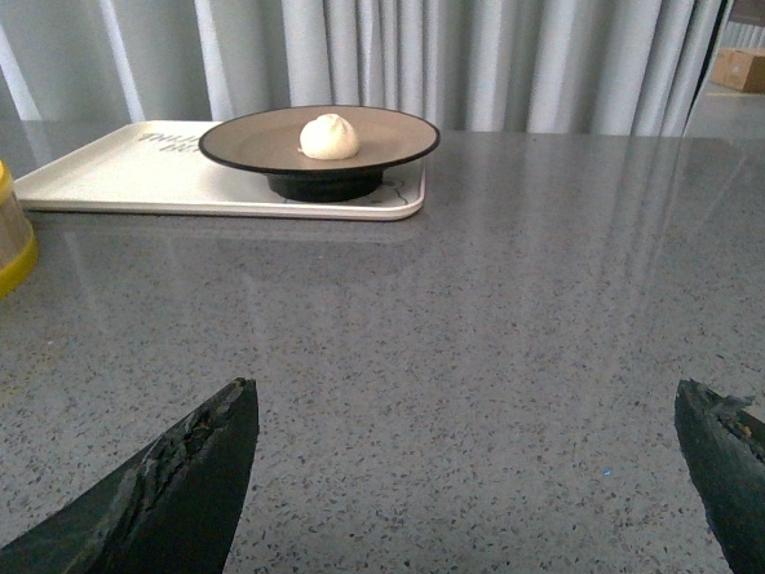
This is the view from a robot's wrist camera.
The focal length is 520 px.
To be in line with the wooden steamer basket seen at (x=18, y=247), the fingertips should slide 27.9 centimetres to the left.
Only counting the approach direction, the wooden steamer basket seen at (x=18, y=247) is forward of the fingertip plane by 23.6 centimetres.
